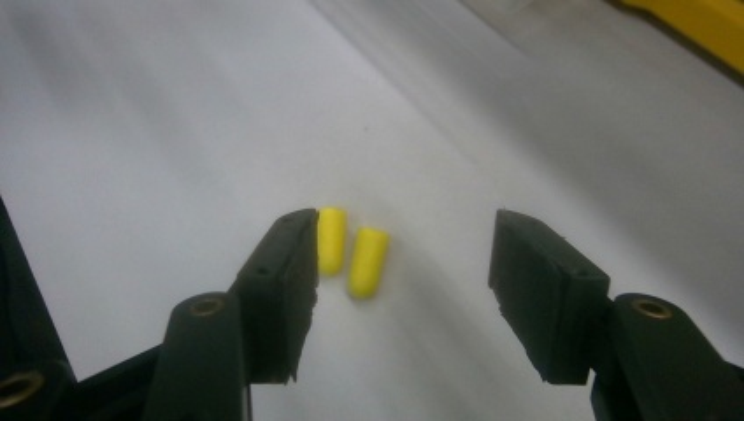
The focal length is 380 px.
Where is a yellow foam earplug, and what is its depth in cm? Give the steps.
Position in the image: (372, 239)
Edges: (361, 297), (374, 228)
Span in the image = √((374 − 361)² + (297 − 228)²) = 70 px
Physical span ≈ 2.6 cm
Distance from the camera = focal length × physical span / span in the image = 380 × 2.6 / 70 = 14.1 cm
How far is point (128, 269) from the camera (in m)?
0.15
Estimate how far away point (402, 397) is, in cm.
13.1
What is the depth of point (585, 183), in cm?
15.7
